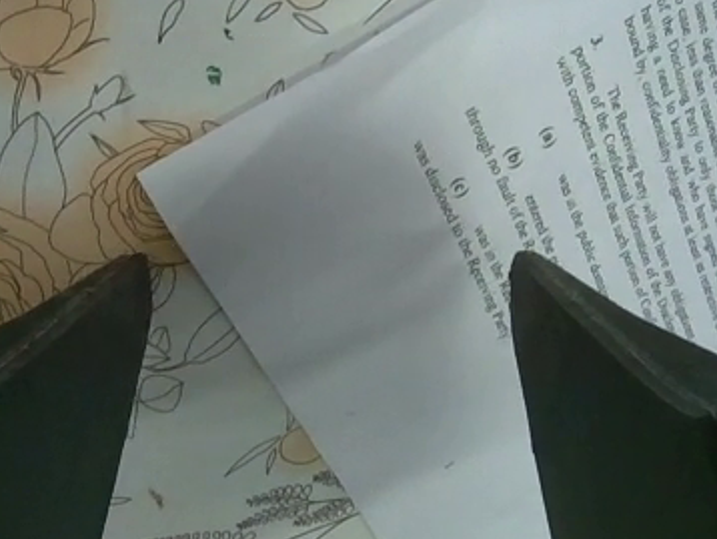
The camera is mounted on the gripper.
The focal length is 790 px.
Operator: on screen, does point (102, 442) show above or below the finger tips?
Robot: Below.
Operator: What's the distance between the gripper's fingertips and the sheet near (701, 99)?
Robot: ~9.7 cm.
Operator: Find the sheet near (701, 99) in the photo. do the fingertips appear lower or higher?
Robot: Lower.
